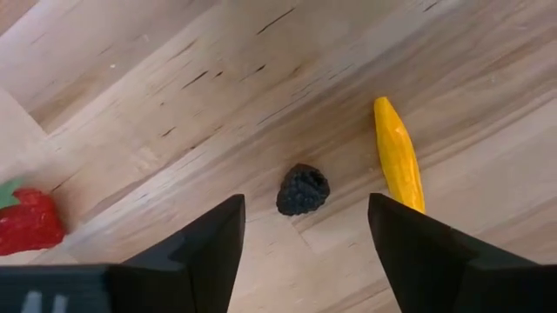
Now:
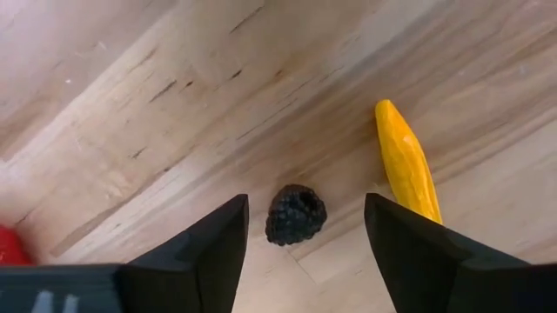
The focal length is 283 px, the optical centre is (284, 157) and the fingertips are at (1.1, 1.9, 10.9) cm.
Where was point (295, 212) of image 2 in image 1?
[305, 185]
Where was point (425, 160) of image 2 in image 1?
[412, 149]
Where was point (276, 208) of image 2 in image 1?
[288, 182]
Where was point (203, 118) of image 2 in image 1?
[228, 104]
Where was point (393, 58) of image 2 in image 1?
[391, 63]
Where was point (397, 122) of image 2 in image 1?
[391, 116]
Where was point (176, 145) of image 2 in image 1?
[201, 127]
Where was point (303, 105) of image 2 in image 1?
[314, 98]
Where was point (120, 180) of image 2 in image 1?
[150, 155]
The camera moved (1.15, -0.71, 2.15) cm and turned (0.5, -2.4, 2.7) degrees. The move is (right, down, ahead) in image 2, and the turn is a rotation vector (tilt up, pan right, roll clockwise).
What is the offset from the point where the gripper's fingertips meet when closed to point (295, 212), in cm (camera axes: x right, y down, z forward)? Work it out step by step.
Match in image 1: (305, 185)
Lens distortion: small
Without the rotation = (305, 185) rotated by (-0.5, 2.4, -2.7) degrees = (318, 186)
Parallax in y = 186 - 212 = -26 px
Pixels from centre = 186 - 157 = 29 px
Depth = (focal length * move down - pixels from centre * move ahead) / parallax = (283 * (-0.71) - 29 * 2.15) / (-26) = (-200.93 - 62.35) / (-26) = -263.28 / (-26) = 10.1 cm
Right of the camera = (x - centre x) * depth / focal length = (295 - 284) * 10.1 / 283 = 0.4 cm
Down from the camera = (y - centre y) * depth / focal length = (212 - 157) * 10.1 / 283 = 2.0 cm
Offset = (right, down, depth) - fingertips = (0.4, 2.0, 10.1) - (1.1, 1.9, 10.9) = (-0.7, 0.1, -0.8) cm
Between the fingers? yes
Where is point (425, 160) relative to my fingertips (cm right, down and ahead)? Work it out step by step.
Match in image 1: (412, 149)
Lens distortion: small
Without the rotation = (412, 149) rotated by (-0.5, 2.4, -2.7) degrees = (426, 145)
Parallax in y = 145 - 160 = -15 px
Pixels from centre = 145 - 157 = -12 px
Depth = (focal length * move down - pixels from centre * move ahead) / parallax = (283 * (-0.71) - (-12) * 2.15) / (-15) = (-200.93 - (-25.8)) / (-15) = -175.13 / (-15) = 11.7 cm
Right of the camera = (x - centre x) * depth / focal length = (425 - 284) * 11.7 / 283 = 5.8 cm
Down from the camera = (y - centre y) * depth / focal length = (160 - 157) * 11.7 / 283 = 0.1 cm
Offset = (right, down, depth) - fingertips = (5.8, 0.1, 11.7) - (1.1, 1.9, 10.9) = (4.7, -1.8, 0.8) cm
Between the fingers? maybe
